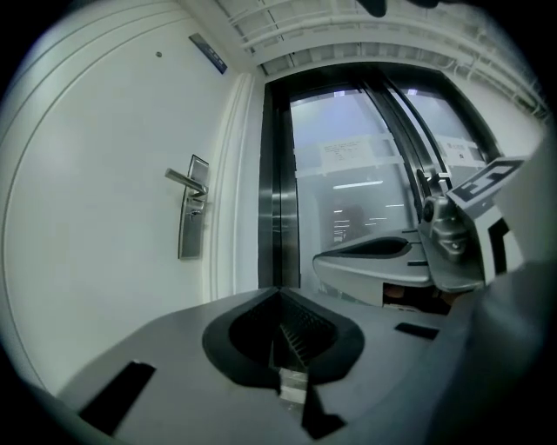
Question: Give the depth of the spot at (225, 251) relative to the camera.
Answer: 0.427 m

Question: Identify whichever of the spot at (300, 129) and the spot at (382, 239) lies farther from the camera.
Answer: the spot at (300, 129)

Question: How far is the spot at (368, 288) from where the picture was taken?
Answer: 0.077 m

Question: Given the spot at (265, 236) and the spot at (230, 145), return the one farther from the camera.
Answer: the spot at (265, 236)

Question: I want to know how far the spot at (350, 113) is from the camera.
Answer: 0.692 m

